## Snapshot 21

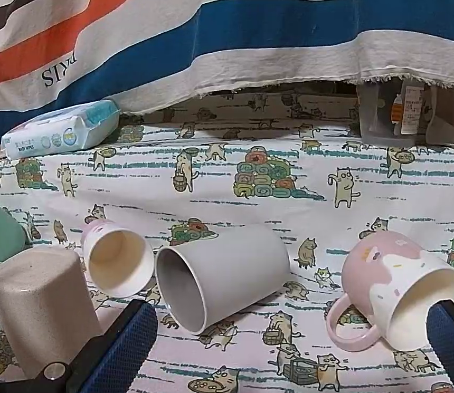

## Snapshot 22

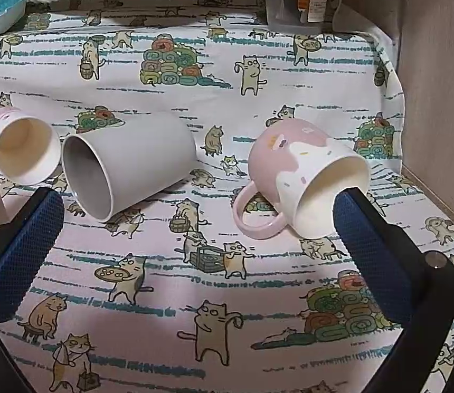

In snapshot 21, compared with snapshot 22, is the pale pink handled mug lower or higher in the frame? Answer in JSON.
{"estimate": "lower"}
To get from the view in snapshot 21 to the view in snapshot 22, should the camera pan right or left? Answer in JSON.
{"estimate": "right"}
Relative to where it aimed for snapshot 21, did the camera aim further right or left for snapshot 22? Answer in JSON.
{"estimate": "right"}
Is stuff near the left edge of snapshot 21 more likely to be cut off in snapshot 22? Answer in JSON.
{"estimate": "yes"}
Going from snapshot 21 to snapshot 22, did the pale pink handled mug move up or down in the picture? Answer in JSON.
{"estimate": "up"}
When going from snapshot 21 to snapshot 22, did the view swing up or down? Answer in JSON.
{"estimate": "down"}
